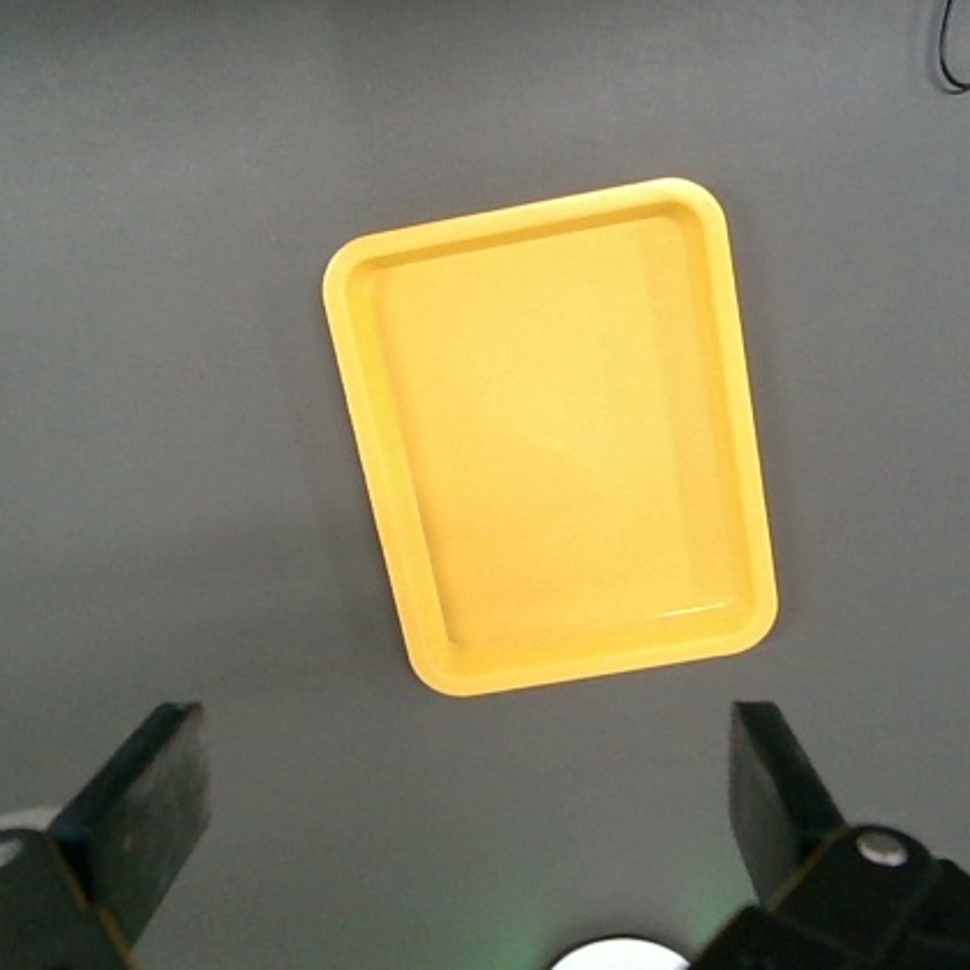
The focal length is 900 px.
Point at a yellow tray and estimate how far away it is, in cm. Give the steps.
Location: (541, 356)
Edge pixels: (516, 209), (593, 676)
Span in pixels = sqrt((593 - 516)^2 + (676 - 209)^2) = 473 px
Real span ≈ 33.6 cm
Depth = focal length * real span / span in pixels = 900 * 33.6 / 473 = 63.9 cm
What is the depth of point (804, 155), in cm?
58.8
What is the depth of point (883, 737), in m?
0.680
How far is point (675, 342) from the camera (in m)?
0.616
